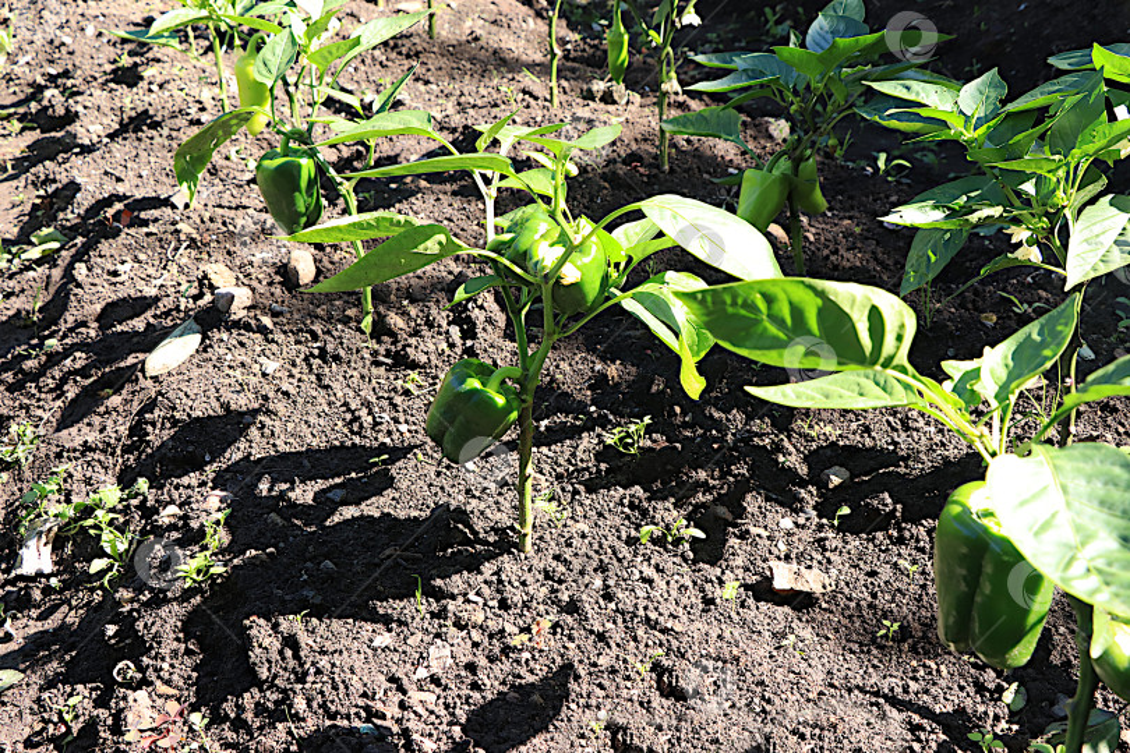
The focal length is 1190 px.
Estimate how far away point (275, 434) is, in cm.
100.0
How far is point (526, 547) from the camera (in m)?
0.898
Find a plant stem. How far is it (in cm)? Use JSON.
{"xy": [218, 66], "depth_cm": 132.5}
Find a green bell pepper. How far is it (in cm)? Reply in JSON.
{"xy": [985, 584], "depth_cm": 58.4}
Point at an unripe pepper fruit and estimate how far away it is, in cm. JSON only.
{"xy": [253, 87], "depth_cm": 105.3}
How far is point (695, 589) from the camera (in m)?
0.879
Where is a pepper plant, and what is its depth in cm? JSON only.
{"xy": [544, 276], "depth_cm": 72.8}
